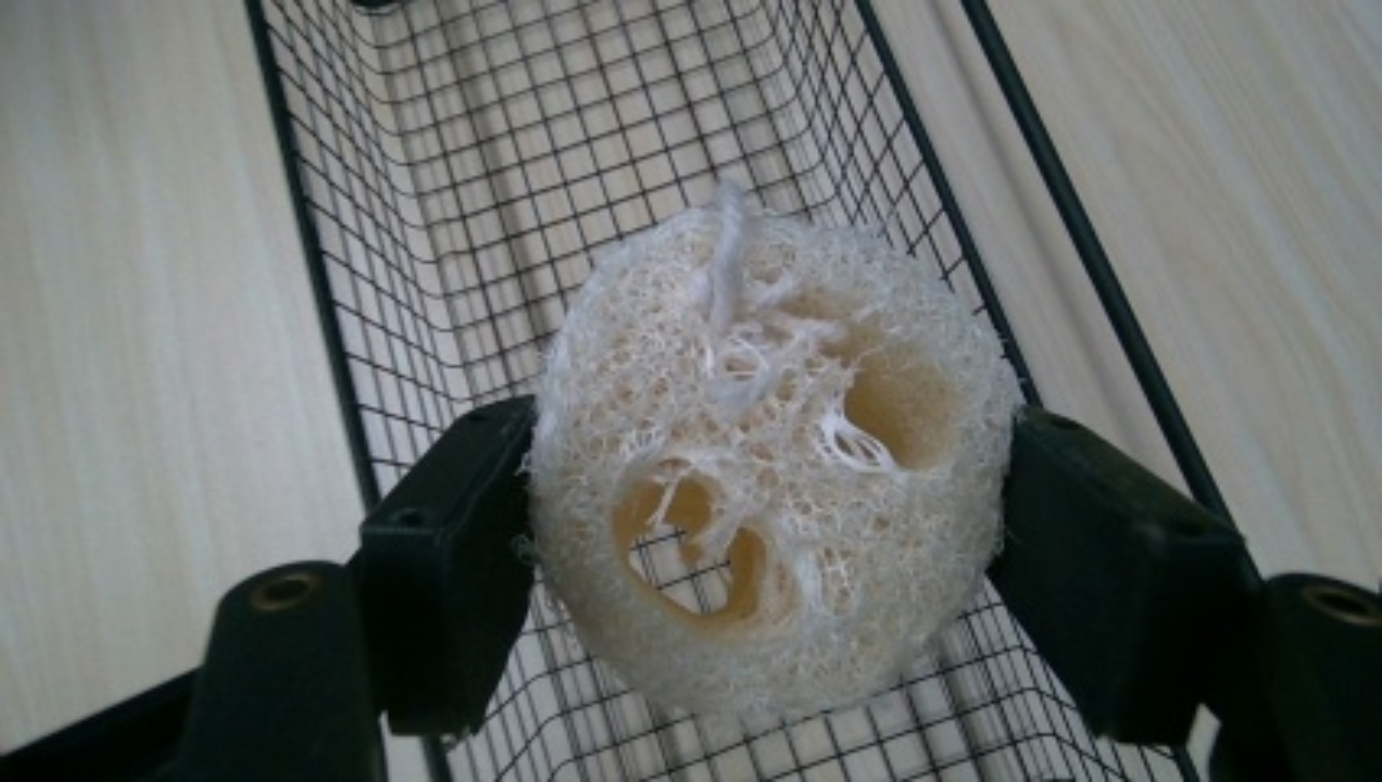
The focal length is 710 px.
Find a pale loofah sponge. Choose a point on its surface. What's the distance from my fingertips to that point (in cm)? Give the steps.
Where the fingertips would meet: at (745, 431), depth ≈ 11.2 cm
Pale loofah sponge: at (780, 389), depth ≈ 7.1 cm
Ahead = object depth - fingertip depth = 7.1 - 11.2 = -4.1 cm
Right of the fingertips ≈ 0.0 cm
Down from the fingertips ≈ -0.7 cm
Straight-line distance = √(ahead² + right² + down²) = √((-4.1)² + 0.0² + (-0.7)²) = 4.2 cm
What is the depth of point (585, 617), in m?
0.075
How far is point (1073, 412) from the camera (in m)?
0.231
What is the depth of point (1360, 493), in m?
0.222
